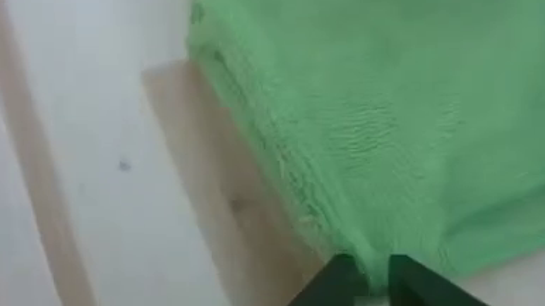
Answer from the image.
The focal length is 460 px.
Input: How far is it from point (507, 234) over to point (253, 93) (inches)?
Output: Approx. 3.7 inches.
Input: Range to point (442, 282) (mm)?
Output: Approx. 81 millimetres.
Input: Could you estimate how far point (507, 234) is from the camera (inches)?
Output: Approx. 5.6 inches.
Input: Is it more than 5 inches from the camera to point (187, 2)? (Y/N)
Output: Y.
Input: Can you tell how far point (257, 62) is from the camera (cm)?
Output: Approx. 13.9 centimetres.
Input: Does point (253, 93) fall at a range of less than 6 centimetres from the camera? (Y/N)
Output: N.
